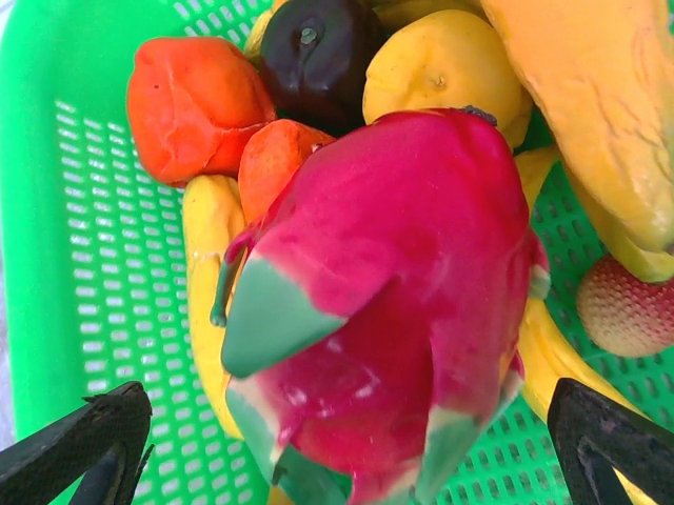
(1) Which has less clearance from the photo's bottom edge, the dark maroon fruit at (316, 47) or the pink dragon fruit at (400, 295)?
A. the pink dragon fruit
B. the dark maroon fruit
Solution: A. the pink dragon fruit
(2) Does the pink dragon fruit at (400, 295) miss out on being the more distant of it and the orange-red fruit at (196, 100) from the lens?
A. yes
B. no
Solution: A. yes
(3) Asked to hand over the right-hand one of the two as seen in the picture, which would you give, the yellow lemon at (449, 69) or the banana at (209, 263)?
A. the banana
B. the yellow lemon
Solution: B. the yellow lemon
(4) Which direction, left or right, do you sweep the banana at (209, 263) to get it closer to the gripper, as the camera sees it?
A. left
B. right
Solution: B. right
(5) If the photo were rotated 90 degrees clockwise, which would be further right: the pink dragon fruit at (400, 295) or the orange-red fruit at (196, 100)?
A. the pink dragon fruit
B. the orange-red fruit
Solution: B. the orange-red fruit
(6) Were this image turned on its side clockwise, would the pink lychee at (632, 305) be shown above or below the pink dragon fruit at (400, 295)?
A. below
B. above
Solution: A. below
